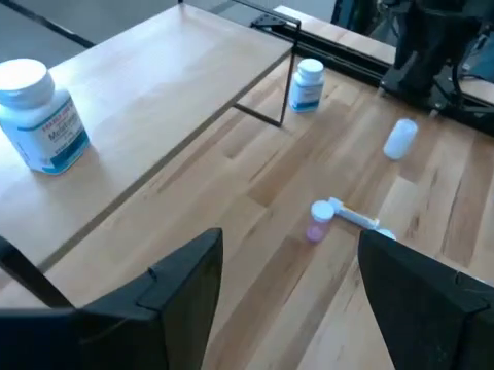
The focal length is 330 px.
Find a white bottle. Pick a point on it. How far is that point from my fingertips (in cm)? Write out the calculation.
Where the fingertips would meet: at (297, 246), depth ~ 11.0 cm
White bottle: at (34, 112), depth ~ 24.1 cm
Forward = object depth - fingertip depth = 24.1 - 11.0 = 13.1 cm
Right of the fingertips ~ -17.9 cm
Down from the fingertips ~ -7.4 cm
Straight-line distance = sqrt(forward**2 + right**2 + down**2) = sqrt(13.1**2 + (-17.9)**2 + (-7.4)**2) = 23.4 cm
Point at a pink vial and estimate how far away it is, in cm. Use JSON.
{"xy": [322, 211], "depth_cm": 39.2}
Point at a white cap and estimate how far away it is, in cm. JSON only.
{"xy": [19, 80], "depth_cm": 23.0}
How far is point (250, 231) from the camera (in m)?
0.436
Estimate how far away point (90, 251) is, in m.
0.398
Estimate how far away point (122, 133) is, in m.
0.320
